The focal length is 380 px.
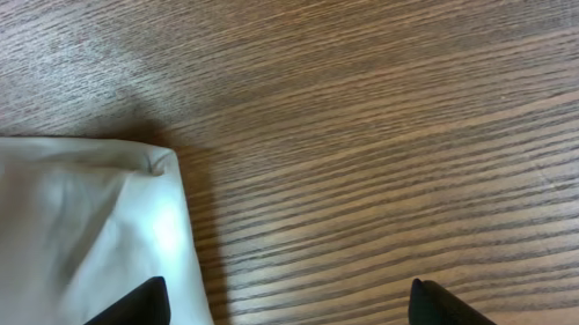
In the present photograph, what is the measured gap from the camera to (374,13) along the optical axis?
0.153 meters

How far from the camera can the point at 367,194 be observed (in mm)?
177

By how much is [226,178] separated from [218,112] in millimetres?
33

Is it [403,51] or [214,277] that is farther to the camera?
[214,277]

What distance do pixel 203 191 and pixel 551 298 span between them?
17.9 cm

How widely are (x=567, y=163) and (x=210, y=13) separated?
16.9cm

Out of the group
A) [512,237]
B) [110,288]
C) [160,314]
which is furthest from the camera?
[110,288]

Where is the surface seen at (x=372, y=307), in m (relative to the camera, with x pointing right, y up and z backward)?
(0.043, -0.075, -0.195)

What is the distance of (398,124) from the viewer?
16.5 centimetres

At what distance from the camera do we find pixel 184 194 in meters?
0.179

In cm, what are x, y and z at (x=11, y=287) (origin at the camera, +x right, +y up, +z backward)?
(-15.9, -7.1, -21.6)

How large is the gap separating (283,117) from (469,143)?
0.275ft

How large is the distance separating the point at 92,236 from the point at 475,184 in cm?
19.1

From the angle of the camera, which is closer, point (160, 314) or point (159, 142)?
point (160, 314)

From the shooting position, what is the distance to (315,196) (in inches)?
7.13

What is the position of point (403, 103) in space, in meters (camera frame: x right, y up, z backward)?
(0.050, 0.026, -0.162)

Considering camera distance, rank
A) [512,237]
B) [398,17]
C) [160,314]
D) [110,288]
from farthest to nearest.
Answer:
[110,288], [512,237], [398,17], [160,314]

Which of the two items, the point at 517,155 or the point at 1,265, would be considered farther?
the point at 1,265

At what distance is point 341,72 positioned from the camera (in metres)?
0.162

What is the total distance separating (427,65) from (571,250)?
111 mm

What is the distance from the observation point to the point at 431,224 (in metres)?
0.177

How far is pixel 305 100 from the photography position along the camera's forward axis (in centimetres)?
16.8

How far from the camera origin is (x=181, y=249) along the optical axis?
0.182 m
